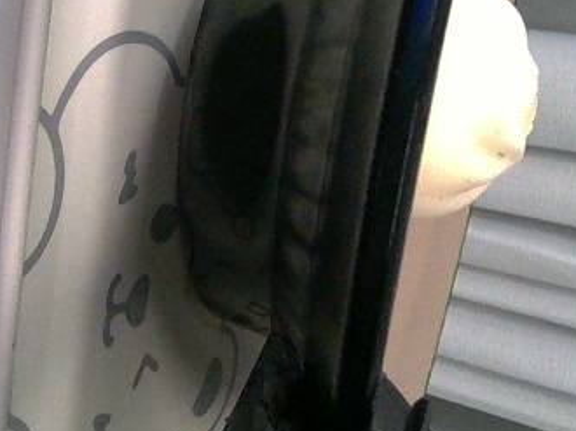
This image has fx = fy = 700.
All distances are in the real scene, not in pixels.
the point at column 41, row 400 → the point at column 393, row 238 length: 8.2 cm.
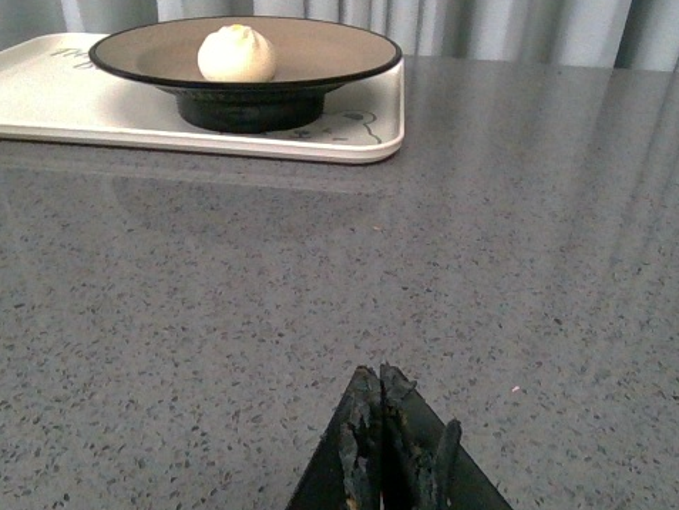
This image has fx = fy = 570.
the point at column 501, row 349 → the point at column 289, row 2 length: 51.1 cm.
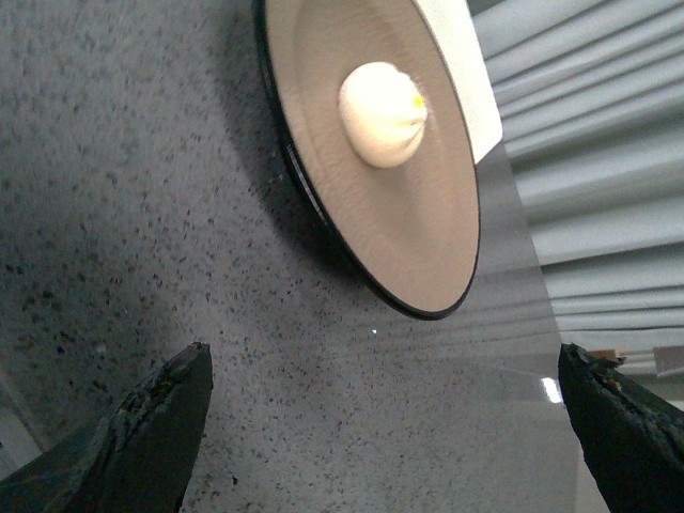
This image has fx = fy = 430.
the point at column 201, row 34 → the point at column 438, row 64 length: 17.7 cm.
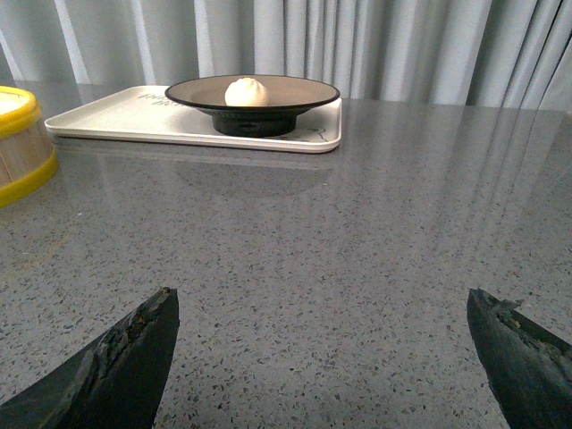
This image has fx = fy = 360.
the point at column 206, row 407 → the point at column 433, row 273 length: 15.9 cm.
